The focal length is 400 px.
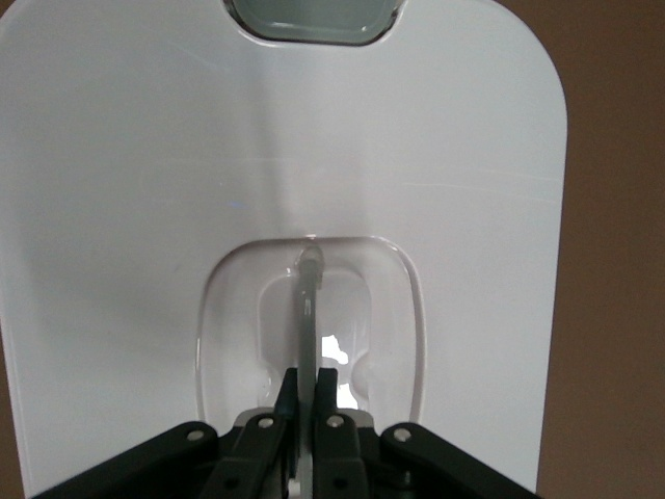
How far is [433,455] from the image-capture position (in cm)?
10.1

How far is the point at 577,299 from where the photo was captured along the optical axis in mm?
376

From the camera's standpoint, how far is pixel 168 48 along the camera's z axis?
0.536 ft

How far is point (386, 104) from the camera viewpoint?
17.8 cm

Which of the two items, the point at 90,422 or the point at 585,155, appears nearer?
the point at 90,422

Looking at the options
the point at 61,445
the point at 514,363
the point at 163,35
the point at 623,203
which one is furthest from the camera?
the point at 623,203

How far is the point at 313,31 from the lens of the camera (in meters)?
0.169

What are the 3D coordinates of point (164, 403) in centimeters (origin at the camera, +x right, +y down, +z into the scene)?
(-7.6, 6.6, 17.7)

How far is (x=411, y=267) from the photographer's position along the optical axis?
0.192 meters

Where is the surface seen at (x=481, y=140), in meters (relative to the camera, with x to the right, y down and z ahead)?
(0.067, -0.052, 0.184)

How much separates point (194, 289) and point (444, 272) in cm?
11.5

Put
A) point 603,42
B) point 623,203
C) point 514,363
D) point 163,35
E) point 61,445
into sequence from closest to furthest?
1. point 163,35
2. point 61,445
3. point 514,363
4. point 603,42
5. point 623,203

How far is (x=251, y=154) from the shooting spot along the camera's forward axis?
168 millimetres

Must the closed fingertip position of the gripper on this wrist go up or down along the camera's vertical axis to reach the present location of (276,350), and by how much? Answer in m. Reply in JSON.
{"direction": "up", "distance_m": 0.020}

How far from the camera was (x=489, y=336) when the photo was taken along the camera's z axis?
0.208 metres

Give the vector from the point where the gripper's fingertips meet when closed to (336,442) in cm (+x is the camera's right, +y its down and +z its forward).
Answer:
(1.0, -1.2, -5.8)

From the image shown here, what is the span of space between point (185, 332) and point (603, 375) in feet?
1.317

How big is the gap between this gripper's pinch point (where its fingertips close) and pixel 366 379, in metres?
0.038

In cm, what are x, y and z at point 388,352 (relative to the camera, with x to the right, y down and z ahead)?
(2.5, 4.8, 19.5)

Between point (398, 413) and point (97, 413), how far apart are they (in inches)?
5.60

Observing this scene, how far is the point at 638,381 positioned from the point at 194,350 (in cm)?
43.4

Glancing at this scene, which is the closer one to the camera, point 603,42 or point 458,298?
point 458,298

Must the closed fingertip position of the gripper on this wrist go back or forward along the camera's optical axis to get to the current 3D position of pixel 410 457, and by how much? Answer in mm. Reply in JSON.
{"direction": "back", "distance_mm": 63}

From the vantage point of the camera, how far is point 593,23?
0.344 m

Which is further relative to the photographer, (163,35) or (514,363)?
(514,363)

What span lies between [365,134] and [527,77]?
0.081 m

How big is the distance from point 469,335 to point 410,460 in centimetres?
11.5
